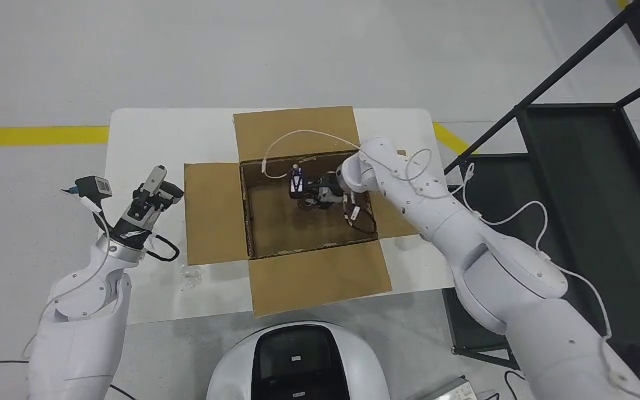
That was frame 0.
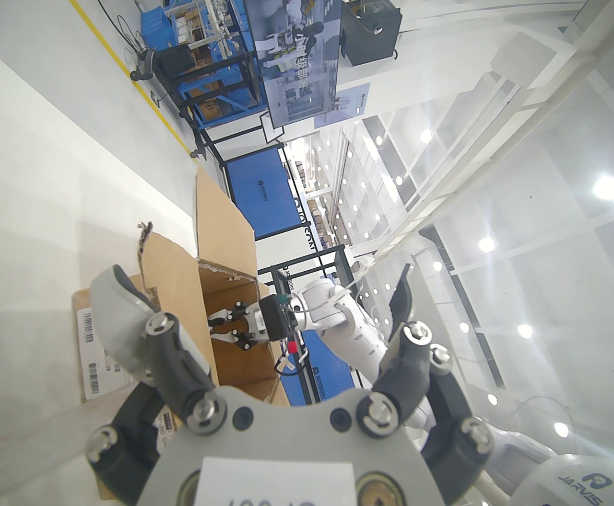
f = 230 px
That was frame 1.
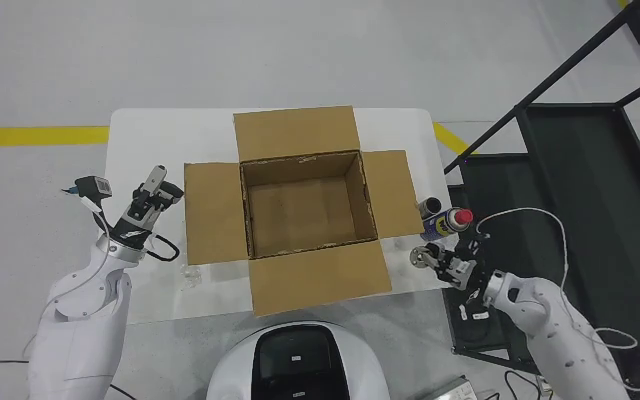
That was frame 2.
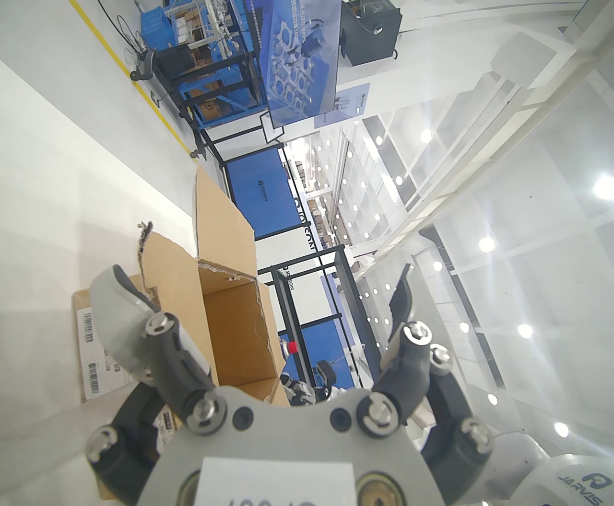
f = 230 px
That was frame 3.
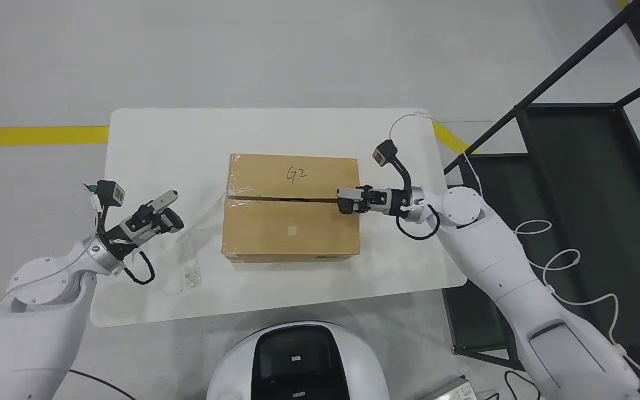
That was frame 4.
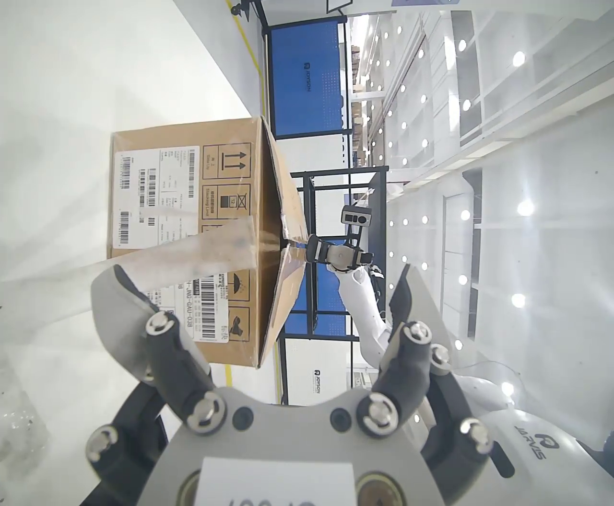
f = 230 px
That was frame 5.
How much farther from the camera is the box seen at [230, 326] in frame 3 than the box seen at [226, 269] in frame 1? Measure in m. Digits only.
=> 0.14
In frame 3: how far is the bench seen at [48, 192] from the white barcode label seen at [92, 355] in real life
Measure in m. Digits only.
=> 0.20
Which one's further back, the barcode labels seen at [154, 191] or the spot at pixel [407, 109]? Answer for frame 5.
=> spot at pixel [407, 109]
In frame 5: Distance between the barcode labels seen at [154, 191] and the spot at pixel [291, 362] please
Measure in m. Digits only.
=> 3.58
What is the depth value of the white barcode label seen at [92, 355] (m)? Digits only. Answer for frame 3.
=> 0.21
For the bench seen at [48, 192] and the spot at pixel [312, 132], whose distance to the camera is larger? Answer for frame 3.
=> spot at pixel [312, 132]
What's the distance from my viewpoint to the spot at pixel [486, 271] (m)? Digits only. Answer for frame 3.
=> 4.16
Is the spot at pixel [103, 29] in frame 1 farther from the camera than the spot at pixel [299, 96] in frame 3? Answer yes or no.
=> No
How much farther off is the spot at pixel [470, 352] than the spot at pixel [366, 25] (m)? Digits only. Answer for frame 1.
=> 2.15
